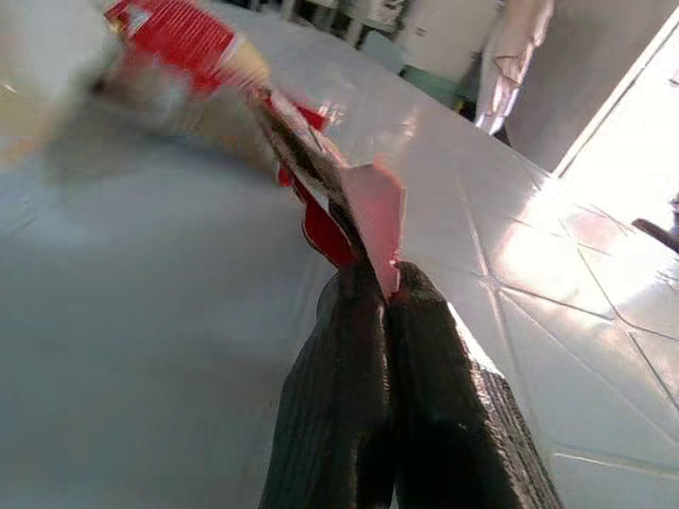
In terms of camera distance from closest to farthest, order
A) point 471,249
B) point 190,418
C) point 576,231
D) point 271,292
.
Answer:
point 190,418 < point 271,292 < point 471,249 < point 576,231

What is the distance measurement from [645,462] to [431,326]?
0.488 feet

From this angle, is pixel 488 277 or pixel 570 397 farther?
pixel 488 277

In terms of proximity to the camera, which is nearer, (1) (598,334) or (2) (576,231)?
(1) (598,334)

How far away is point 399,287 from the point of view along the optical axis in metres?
0.077

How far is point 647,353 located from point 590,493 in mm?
135

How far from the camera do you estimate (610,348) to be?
0.221 metres

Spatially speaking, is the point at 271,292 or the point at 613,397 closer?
the point at 271,292

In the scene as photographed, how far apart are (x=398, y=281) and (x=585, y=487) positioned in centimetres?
11.1

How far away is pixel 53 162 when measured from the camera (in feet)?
0.491

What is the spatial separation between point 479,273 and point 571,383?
70 mm

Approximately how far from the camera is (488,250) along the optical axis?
0.854ft

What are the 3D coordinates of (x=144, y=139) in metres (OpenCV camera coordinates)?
(-0.084, -0.047, 0.186)

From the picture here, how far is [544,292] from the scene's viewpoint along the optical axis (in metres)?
0.245

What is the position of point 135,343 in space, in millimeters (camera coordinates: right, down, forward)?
(-51, 24, 107)

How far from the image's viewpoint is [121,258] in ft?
0.425

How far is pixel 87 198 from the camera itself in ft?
0.473

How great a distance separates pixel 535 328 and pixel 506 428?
0.163 meters

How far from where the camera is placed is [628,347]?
23.1 centimetres

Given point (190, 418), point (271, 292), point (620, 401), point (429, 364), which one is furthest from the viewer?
point (620, 401)

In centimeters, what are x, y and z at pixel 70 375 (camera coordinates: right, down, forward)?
(-5.9, 2.8, 9.4)

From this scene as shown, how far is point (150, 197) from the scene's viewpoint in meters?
0.158

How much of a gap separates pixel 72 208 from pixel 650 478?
21.7 centimetres
